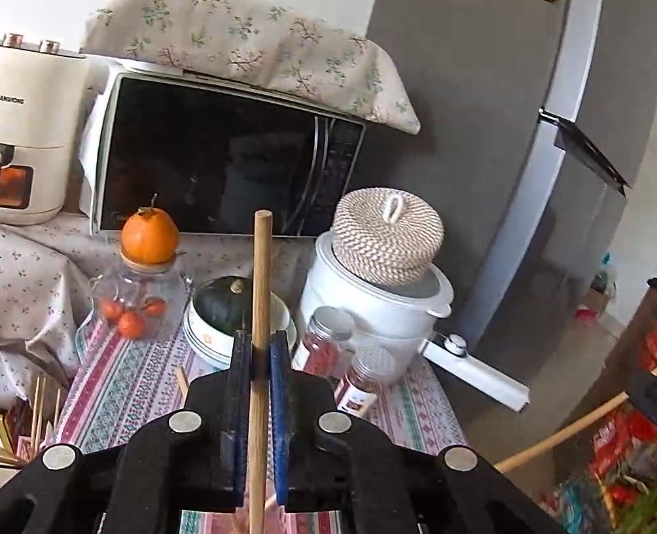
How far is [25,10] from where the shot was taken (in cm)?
51.3

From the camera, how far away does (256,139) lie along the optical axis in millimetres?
629

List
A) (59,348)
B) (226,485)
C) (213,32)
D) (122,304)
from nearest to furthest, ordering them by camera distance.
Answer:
(226,485) → (213,32) → (122,304) → (59,348)

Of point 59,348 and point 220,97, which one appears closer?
point 220,97

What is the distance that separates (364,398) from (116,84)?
54.9 cm

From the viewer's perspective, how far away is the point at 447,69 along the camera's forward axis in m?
0.77

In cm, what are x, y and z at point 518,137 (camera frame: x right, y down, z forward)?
(36.3, -23.0, 66.7)

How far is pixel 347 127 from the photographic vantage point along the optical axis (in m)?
0.71

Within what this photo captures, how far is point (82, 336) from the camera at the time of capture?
574mm

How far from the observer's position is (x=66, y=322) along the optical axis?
57.0 cm

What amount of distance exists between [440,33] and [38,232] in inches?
35.46

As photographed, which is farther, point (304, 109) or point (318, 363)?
point (304, 109)

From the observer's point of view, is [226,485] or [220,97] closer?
[226,485]

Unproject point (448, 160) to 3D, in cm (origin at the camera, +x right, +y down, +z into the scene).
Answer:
(25.6, -21.7, 79.9)

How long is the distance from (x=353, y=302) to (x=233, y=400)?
489 millimetres

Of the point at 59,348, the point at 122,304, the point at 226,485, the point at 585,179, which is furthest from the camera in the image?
the point at 585,179

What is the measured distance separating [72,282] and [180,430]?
619 mm

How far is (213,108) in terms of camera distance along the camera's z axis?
559mm

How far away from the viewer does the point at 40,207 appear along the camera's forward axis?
0.54 metres

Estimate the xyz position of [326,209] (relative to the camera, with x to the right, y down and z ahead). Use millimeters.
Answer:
(-4, -112, 782)

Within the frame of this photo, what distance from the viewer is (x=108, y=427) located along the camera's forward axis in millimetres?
406

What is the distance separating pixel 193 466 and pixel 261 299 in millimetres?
65

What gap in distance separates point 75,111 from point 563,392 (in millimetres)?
1913
